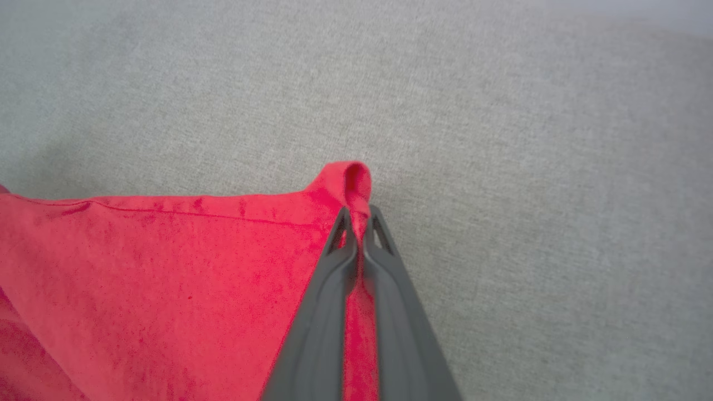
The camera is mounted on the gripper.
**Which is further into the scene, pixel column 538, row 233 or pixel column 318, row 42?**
Pixel column 318, row 42

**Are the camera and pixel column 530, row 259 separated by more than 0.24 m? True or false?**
False

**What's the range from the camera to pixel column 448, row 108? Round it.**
About 0.20 m

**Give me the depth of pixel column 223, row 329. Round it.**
About 0.16 m

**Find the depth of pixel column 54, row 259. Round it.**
About 0.19 m

